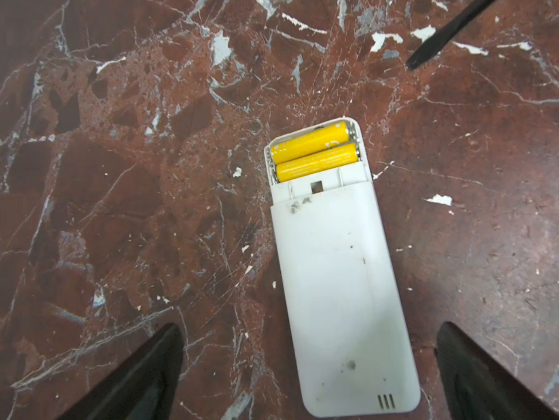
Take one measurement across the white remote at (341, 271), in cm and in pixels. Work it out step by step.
Actual size ≈ 5.3 cm
Edges: (283, 285), (390, 261)
Size in pixels = √((390 − 283)² + (285 − 261)²) = 110 px
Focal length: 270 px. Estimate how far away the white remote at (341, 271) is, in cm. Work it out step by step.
Depth = focal length × actual size ÷ size in pixels = 270 × 5.3 ÷ 110 = 13.0 cm
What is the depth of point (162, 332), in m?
0.087
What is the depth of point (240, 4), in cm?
17.8
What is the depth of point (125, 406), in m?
0.067
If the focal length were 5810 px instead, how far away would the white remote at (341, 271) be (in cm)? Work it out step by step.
Depth = focal length × actual size ÷ size in pixels = 5810 × 5.3 ÷ 110 = 279.9 cm
